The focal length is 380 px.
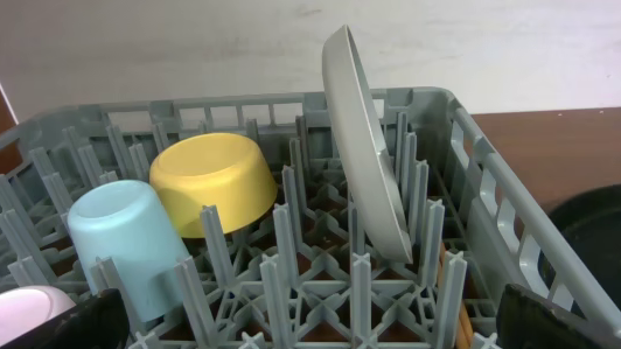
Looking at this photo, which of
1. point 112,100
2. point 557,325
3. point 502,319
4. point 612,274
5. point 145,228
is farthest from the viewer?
point 112,100

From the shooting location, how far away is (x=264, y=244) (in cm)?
35.8

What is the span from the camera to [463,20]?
1.770ft

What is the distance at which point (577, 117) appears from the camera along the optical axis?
56.7cm

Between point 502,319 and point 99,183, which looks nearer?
point 502,319

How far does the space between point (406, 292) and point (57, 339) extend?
0.862ft

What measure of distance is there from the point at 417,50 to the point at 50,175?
507 millimetres

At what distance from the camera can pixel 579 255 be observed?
32.6cm

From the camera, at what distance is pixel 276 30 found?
1.856 ft

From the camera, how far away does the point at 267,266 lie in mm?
223

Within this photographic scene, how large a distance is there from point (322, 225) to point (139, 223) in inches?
6.87

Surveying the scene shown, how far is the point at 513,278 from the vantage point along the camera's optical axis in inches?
9.49

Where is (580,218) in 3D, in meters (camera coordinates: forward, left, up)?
(0.358, -0.260, -0.043)

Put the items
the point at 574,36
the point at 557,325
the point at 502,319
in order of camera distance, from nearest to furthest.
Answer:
the point at 557,325
the point at 502,319
the point at 574,36

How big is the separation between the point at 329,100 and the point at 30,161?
1.299ft

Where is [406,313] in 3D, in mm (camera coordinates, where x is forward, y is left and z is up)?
(267, -68, -98)

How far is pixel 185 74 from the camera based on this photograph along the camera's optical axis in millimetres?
610

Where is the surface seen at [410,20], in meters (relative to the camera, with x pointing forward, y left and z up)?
(0.546, -0.145, 0.224)

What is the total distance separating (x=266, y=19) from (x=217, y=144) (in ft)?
0.95

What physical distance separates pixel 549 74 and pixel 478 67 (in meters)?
0.11

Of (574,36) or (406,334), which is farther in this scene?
(574,36)

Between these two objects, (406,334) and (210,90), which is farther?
(210,90)

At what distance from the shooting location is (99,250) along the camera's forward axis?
0.24 metres
